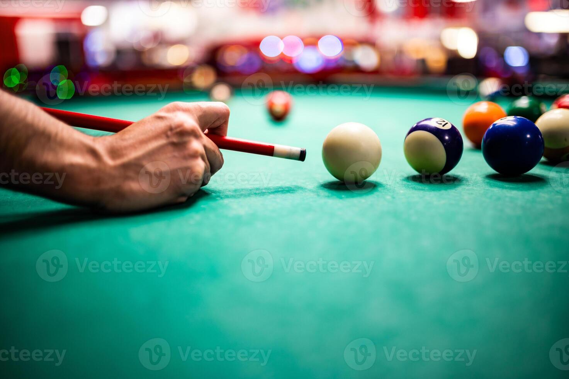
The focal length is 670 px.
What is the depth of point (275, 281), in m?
0.455
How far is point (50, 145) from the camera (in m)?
0.512
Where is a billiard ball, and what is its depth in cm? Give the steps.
Position in the image: (512, 145)
Endpoints: (482, 154), (542, 137)
Size in the image = sqrt((542 - 482)**2 + (154 - 137)**2) = 62 px
Physical size ~ 6.1 cm
Depth = focal length * physical size / size in the image = 670 * 6.1 / 62 = 65.9 cm
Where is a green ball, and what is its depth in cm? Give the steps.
Position in the image: (527, 108)
Endpoints: (507, 107), (547, 109)
Size in the image = sqrt((547 - 507)**2 + (109 - 107)**2) = 40 px
Physical size ~ 5.0 cm
Depth = focal length * physical size / size in the image = 670 * 5.0 / 40 = 83.8 cm
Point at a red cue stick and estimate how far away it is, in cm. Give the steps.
Position in the image: (216, 139)
Endpoints: (44, 110), (305, 156)
Size in the image = sqrt((305 - 44)**2 + (156 - 110)**2) = 265 px
Physical size ~ 25.1 cm
Depth = focal length * physical size / size in the image = 670 * 25.1 / 265 = 63.5 cm
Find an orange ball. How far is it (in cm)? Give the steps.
Position in the image: (481, 120)
Endpoints: (466, 137), (495, 103)
Size in the image = sqrt((495 - 466)**2 + (137 - 103)**2) = 45 px
Physical size ~ 5.4 cm
Depth = focal length * physical size / size in the image = 670 * 5.4 / 45 = 80.4 cm
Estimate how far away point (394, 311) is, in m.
0.436
